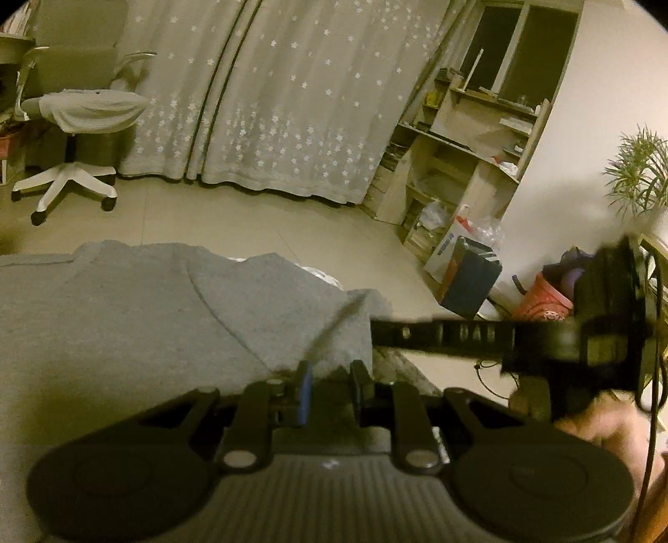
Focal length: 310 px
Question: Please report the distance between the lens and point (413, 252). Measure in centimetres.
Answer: 176.8 centimetres

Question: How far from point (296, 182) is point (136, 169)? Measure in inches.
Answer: 35.5 inches

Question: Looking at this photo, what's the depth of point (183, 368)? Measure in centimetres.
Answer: 14.7 centimetres

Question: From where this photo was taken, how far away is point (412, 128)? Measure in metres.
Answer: 1.751 metres

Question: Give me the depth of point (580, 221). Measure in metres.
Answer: 1.167 metres

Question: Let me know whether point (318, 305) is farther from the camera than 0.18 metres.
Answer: yes

